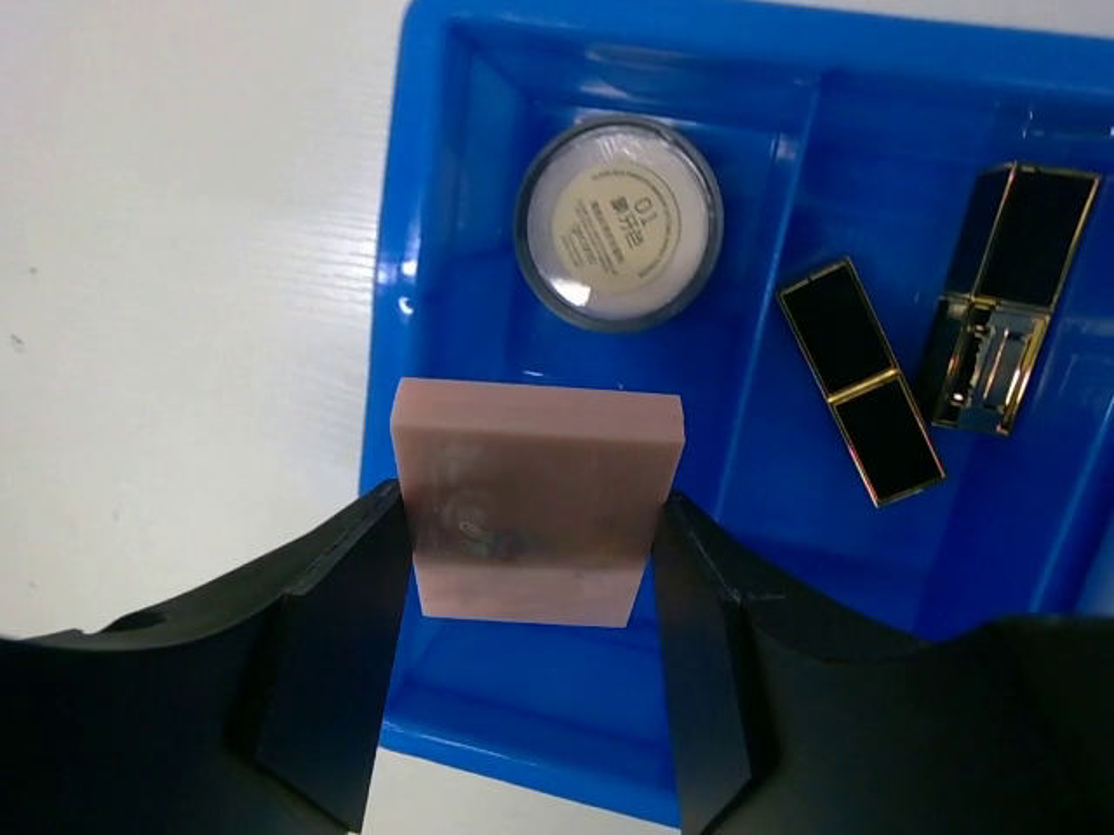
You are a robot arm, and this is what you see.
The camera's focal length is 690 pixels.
[request] How wide is the round compact at (618, 221), for grasping purposes? No need to be exact.
[reply] It measures about 6 centimetres.
[request] For the tray at (390, 331) and the pink palette at (535, 479), whose distance to the camera is larger?
[reply] The tray is the farther one.
[request] What depth does the camera see the round compact at (618, 221) at? No need to be exact.
[reply] Its depth is about 19 centimetres.
